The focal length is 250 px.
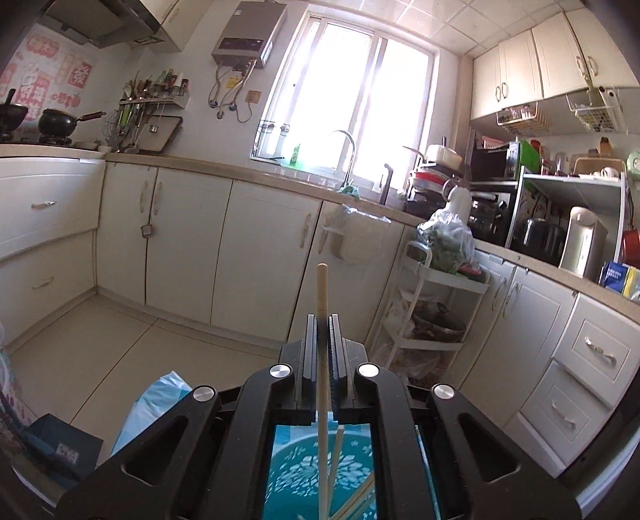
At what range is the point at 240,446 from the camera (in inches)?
1.84

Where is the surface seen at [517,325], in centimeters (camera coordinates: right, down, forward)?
(72.9, 24.0, 65.5)

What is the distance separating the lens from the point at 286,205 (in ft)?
3.109

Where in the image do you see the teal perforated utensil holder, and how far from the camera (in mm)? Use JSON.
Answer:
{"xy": [303, 471], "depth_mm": 133}

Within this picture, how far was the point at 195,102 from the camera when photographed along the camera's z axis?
1211 millimetres

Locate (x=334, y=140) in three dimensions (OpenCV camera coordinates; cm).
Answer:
(10.4, -77.2, 145.4)

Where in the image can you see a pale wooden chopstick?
[322,288]

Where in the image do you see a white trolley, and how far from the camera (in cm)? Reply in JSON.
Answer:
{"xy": [432, 312], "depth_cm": 96.4}

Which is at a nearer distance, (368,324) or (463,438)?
(463,438)

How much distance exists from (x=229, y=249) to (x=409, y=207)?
1032 mm

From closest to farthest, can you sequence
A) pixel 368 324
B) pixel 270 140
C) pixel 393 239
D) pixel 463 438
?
pixel 463 438 → pixel 393 239 → pixel 368 324 → pixel 270 140

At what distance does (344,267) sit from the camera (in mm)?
1014

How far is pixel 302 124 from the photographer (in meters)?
1.417

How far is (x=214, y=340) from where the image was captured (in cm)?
105.3

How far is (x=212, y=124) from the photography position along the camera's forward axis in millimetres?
1276

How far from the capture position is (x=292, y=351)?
0.324 ft

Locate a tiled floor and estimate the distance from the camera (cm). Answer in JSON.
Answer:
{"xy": [119, 352], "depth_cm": 71.9}

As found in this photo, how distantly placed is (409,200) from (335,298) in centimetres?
76.4

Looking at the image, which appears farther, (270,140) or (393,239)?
(270,140)

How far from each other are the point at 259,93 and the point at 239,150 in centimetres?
40.8

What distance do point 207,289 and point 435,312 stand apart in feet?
3.290
